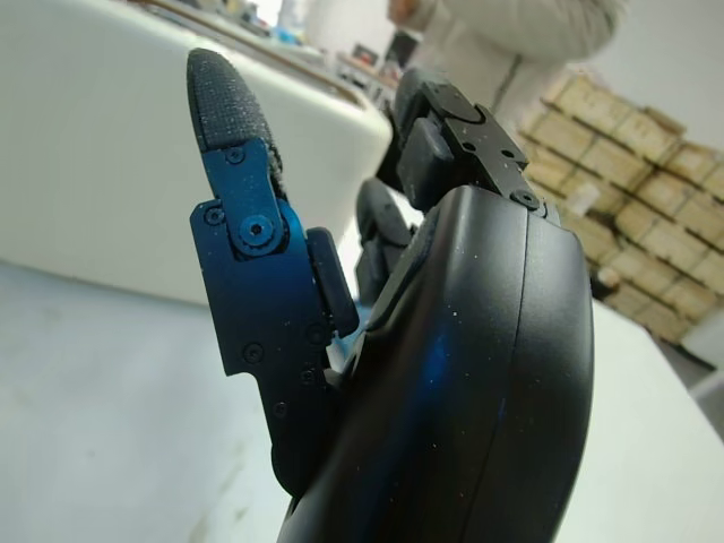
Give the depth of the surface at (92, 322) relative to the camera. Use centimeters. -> 21.0
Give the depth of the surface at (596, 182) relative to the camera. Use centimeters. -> 350.9
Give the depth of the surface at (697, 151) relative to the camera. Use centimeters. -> 282.2
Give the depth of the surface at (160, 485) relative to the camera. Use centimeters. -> 16.5
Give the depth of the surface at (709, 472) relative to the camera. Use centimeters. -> 38.6
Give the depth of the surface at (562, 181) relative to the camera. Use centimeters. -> 367.1
